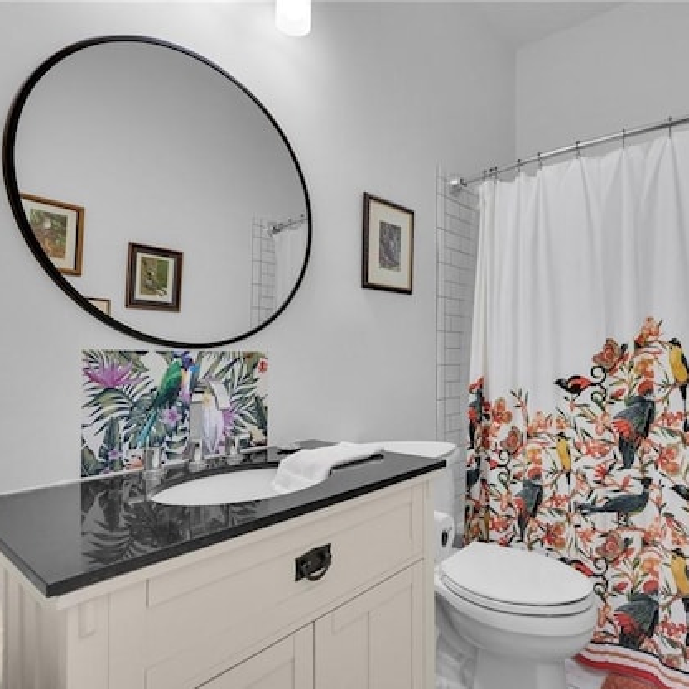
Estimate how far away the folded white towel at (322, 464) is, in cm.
113.9
